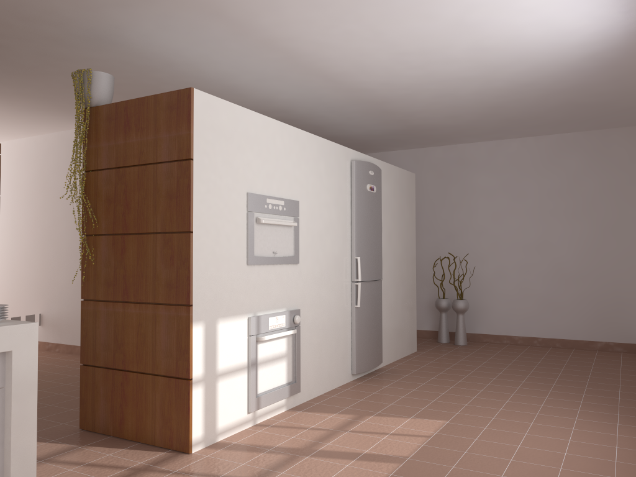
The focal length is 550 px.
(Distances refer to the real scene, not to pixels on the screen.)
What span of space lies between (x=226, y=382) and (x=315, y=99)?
282 cm

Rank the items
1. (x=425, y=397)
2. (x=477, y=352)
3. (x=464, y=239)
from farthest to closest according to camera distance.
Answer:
(x=464, y=239)
(x=477, y=352)
(x=425, y=397)

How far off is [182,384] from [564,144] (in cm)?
535

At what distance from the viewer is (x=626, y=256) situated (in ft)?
20.0

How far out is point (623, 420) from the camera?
3.55m

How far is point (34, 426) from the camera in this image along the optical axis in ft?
7.32

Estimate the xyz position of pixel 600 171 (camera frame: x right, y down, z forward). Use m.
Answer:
(3.20, -0.76, 6.25)

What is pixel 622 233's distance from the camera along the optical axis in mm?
6132

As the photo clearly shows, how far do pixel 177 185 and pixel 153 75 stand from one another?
1.70m

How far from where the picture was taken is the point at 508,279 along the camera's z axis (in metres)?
6.71

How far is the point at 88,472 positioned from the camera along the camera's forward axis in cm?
273

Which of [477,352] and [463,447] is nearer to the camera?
[463,447]

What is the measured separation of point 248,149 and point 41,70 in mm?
1974

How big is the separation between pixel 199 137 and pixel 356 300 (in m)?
2.22

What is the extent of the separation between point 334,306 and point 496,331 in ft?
10.3

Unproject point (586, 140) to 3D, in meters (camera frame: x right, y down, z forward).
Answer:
(3.09, -1.13, 6.33)

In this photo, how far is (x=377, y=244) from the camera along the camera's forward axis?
5107mm

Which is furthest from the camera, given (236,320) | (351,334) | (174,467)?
(351,334)

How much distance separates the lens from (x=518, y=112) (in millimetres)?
5489

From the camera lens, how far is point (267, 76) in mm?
4370

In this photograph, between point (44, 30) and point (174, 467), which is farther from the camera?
point (44, 30)

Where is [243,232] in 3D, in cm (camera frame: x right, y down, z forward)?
(-46, -4, 342)

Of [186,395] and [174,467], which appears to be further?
[186,395]
